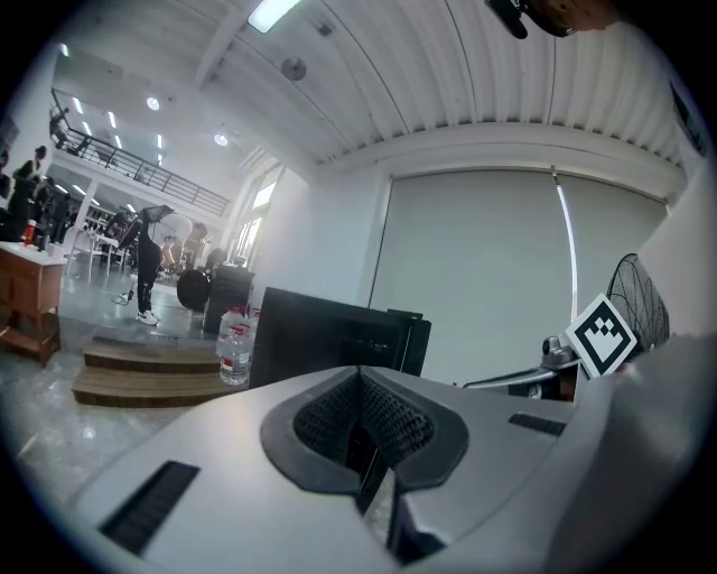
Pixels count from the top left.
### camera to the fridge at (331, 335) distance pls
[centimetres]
41.0 centimeters

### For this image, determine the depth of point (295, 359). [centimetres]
36.2 centimeters

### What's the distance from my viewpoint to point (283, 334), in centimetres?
35.2 centimeters

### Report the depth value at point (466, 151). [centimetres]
144.9 centimeters

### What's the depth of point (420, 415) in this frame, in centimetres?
6.1 centimeters

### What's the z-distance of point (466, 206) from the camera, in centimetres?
152.5 centimeters

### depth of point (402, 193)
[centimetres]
197.0 centimeters

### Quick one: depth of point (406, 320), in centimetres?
49.5 centimeters

